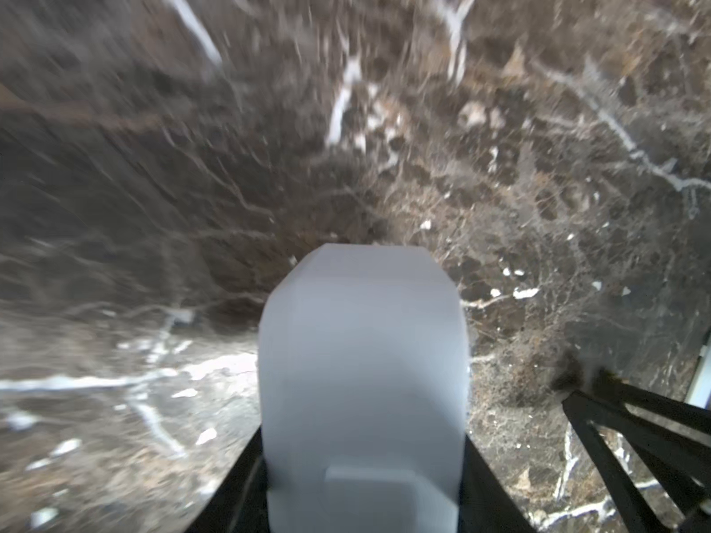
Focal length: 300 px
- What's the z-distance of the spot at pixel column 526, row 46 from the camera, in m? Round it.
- Roughly 0.16 meters.
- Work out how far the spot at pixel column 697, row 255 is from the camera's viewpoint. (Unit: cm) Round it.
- Roughly 22 centimeters.
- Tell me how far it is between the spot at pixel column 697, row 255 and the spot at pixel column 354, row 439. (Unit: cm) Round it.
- Roughly 30 centimeters.
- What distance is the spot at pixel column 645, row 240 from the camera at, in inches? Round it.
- Roughly 8 inches.
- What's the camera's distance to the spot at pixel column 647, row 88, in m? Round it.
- Roughly 0.19 meters.
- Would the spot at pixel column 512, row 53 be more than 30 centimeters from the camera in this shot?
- No.
